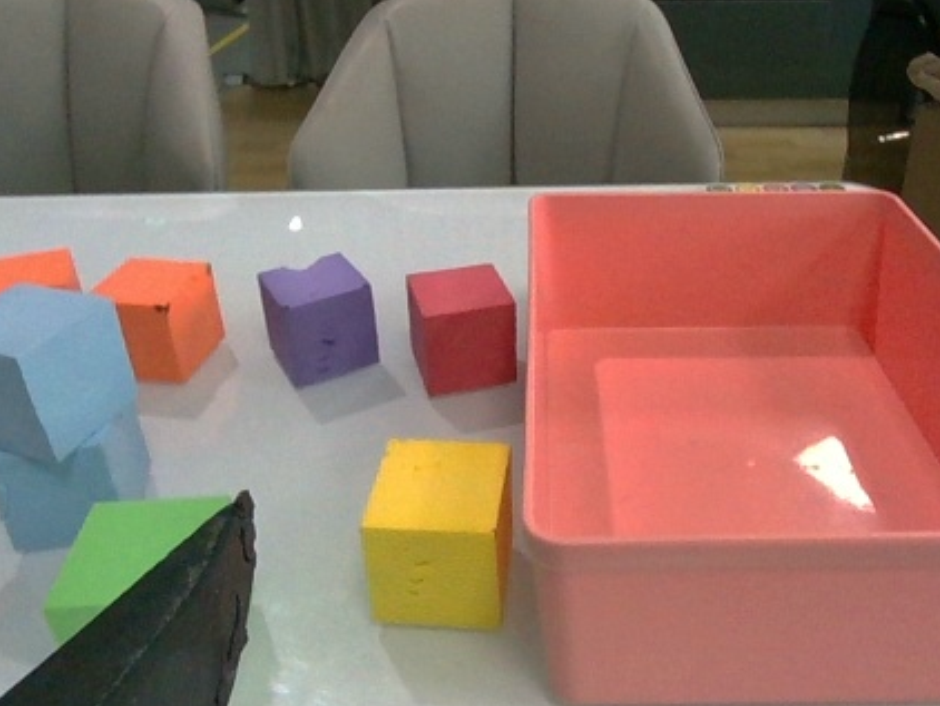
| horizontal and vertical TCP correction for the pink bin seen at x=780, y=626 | Right by 95 millimeters; down by 206 millimeters |
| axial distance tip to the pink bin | 160 millimeters |
